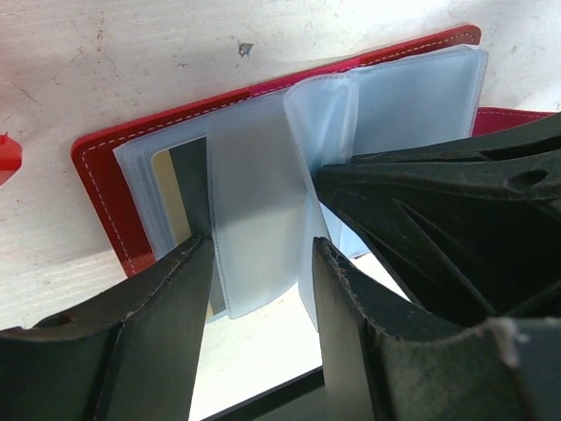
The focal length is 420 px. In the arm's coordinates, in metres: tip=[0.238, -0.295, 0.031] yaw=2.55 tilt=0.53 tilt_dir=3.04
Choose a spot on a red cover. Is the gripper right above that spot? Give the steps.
Red cover: pixel (92, 150)
Spot straight below the gripper: (247, 225)
Error right in the image ~ -0.045 m
Error up in the image ~ 0.041 m
Image right, in the arm's axes = (cos(yaw), sin(yaw)) = (cos(2.55), sin(2.55)) = (-0.830, 0.558)
Image up, in the arm's axes = (-sin(yaw), cos(yaw)) = (-0.558, -0.830)
Move = error right * image right + error up * image up = -0.045 * (-0.830, 0.558) + 0.041 * (-0.558, -0.830) = (0.014, -0.059) m
Goal = tip + move = (0.238, -0.295) + (0.014, -0.059) = (0.252, -0.354) m
Distance to move = sqrt(0.014**2 + (-0.059)**2) = 0.061 m
Lined up (within 0.02 m)? 0.061 >= 0.02, so no
